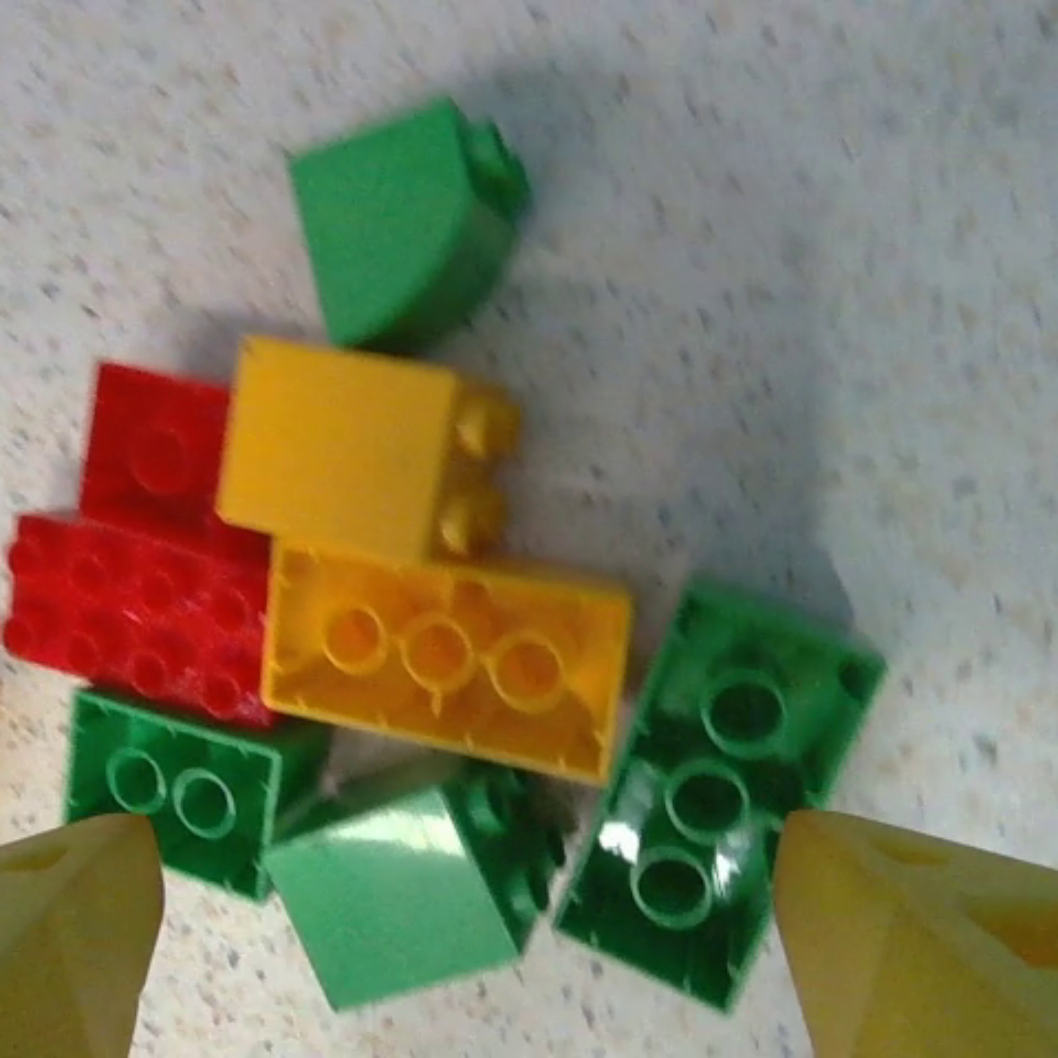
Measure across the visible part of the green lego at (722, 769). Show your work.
Real size ≈ 6.4 cm
Opposite edges: (633, 965), (792, 616)
Size in the image = √((792 − 633)² + (965 − 616)²) = 384 px
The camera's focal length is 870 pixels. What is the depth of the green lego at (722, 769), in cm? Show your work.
Depth = focal length × real size ÷ size in the image = 870 × 6.4 ÷ 384 = 14.5 cm
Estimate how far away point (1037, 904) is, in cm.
7.0
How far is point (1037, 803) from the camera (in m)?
0.142
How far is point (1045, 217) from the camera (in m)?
0.134
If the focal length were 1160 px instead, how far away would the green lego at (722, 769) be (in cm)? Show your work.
Depth = focal length × real size ÷ size in the image = 1160 × 6.4 ÷ 384 = 19.3 cm
